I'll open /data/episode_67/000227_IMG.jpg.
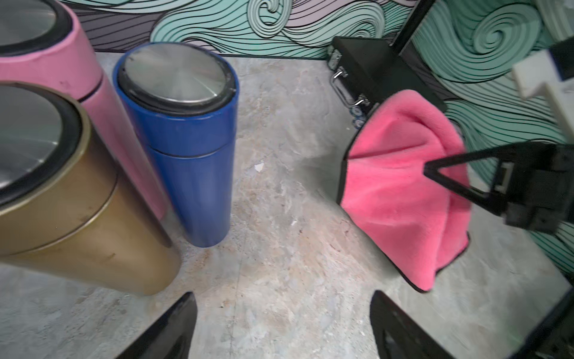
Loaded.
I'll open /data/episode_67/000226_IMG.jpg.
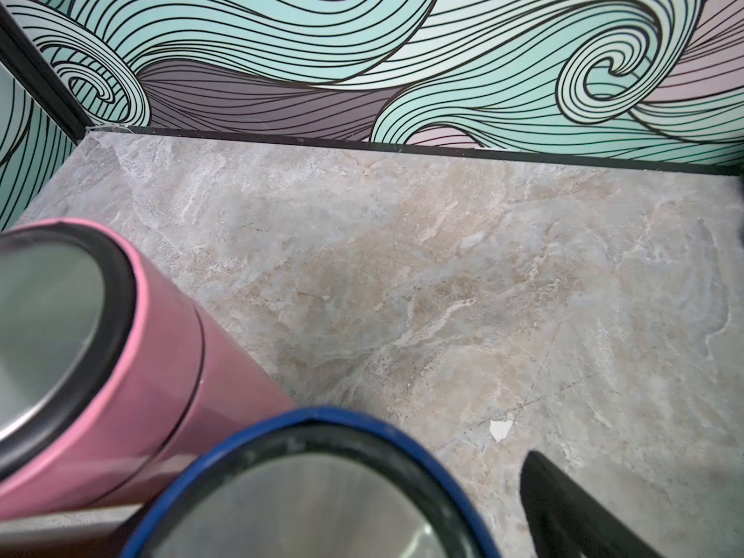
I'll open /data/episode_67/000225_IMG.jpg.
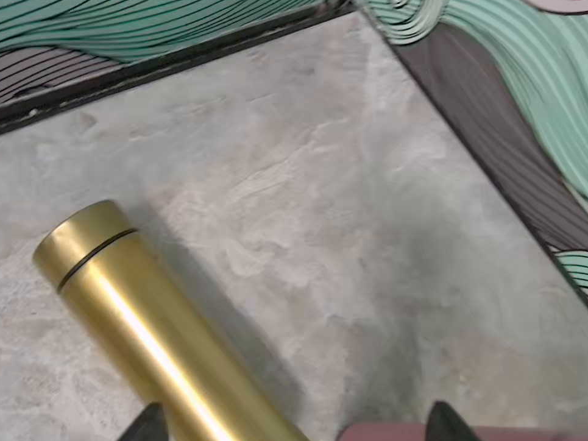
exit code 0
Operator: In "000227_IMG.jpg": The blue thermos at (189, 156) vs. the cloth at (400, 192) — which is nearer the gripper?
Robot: The blue thermos is the closer one.
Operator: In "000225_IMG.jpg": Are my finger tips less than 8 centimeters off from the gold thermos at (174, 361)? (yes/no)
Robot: no
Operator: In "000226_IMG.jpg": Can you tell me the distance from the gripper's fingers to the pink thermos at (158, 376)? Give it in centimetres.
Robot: About 6.2 centimeters straight-line.
